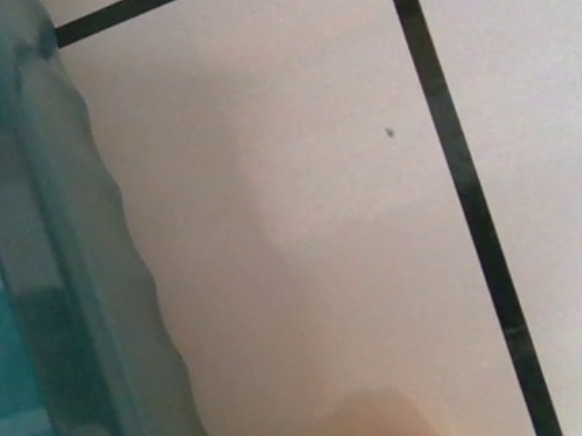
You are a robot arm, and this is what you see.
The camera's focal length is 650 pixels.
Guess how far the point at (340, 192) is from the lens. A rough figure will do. About 4 inches.
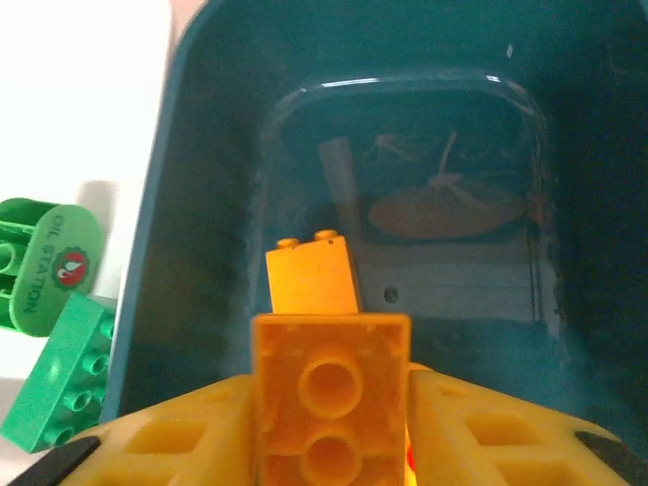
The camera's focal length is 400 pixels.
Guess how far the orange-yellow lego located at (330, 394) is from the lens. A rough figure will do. About 3 inches.
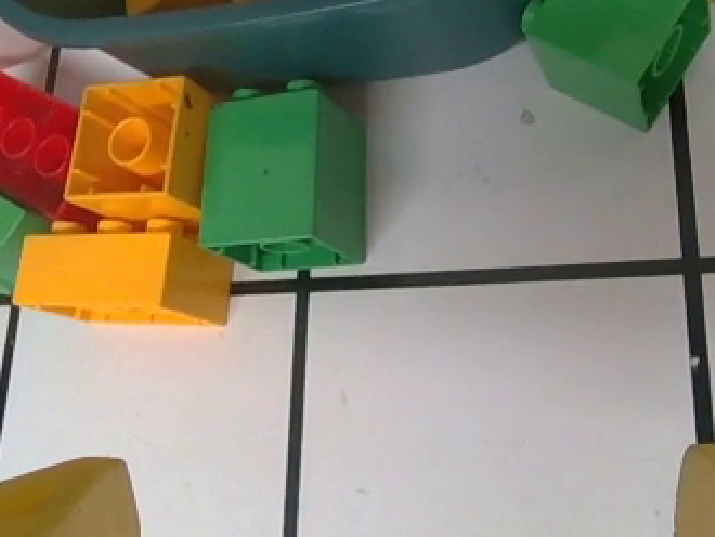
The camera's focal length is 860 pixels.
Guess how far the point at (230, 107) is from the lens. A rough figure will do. About 9 inches.
